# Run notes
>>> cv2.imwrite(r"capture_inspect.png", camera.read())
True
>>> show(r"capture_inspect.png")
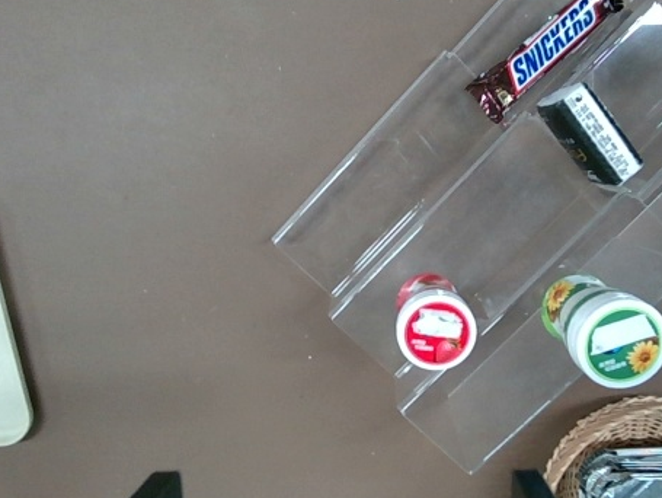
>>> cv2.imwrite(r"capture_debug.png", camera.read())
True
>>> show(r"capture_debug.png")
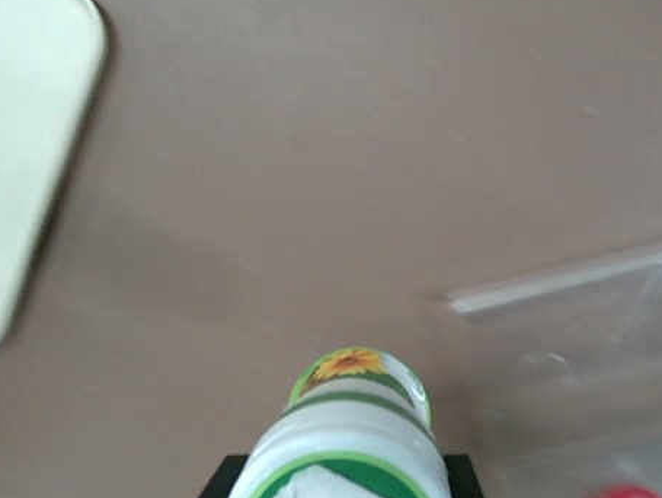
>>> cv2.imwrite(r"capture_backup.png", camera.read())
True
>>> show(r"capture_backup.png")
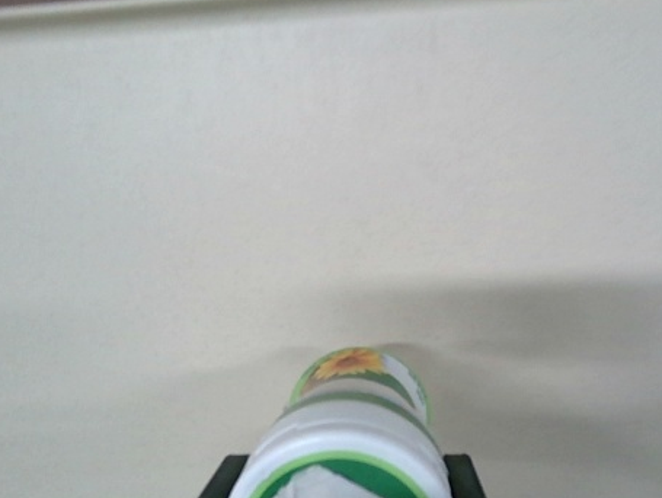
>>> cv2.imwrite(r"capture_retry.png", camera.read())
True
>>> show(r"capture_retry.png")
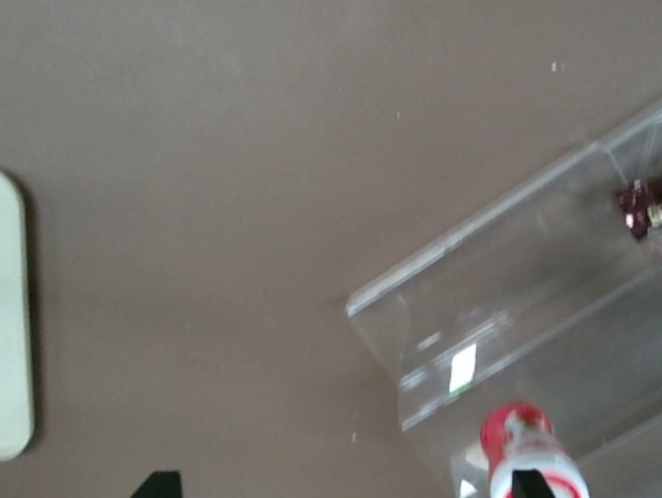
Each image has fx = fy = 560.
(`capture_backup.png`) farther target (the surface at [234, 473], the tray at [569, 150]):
The tray at [569, 150]
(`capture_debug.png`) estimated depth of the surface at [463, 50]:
358 mm
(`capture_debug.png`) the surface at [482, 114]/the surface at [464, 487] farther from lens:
The surface at [482, 114]
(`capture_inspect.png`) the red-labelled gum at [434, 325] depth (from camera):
377 mm
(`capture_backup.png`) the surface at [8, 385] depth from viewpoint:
259 mm
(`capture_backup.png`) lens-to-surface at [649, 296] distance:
214 mm
